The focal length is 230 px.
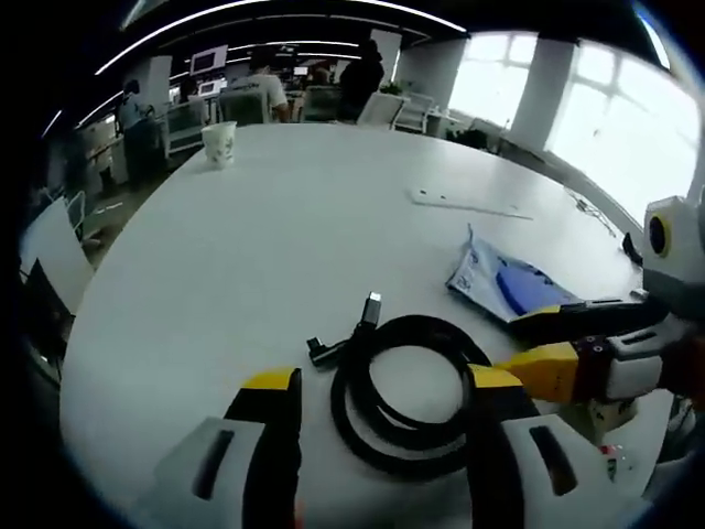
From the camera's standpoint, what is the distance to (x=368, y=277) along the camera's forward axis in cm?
20.1

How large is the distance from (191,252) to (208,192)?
14.5 centimetres

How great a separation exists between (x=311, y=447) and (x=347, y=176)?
35.6cm

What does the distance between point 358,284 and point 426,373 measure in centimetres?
9.0

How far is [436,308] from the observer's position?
0.19m

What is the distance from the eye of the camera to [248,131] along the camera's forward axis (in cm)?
55.5

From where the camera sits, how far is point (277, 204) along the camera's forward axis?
261 mm

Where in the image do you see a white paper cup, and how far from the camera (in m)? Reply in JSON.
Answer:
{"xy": [218, 143], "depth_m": 0.292}

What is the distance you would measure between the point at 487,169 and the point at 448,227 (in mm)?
492

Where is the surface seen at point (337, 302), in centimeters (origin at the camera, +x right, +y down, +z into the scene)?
(-2.8, 2.4, 17.7)

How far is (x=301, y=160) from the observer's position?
384mm

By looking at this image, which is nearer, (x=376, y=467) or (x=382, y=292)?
(x=376, y=467)

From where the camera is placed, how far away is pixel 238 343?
13.5cm

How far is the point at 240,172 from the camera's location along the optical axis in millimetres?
323

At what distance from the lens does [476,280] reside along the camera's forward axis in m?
0.20

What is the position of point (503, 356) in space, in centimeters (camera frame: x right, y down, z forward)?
(10.7, 7.0, 16.2)

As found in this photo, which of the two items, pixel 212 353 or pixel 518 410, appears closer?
pixel 518 410

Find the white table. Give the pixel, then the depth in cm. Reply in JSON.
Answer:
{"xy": [275, 243], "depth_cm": 21.2}

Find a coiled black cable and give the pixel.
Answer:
(404, 388)

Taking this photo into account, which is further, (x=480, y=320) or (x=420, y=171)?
(x=420, y=171)

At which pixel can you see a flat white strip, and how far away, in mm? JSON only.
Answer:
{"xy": [468, 204], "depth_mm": 361}
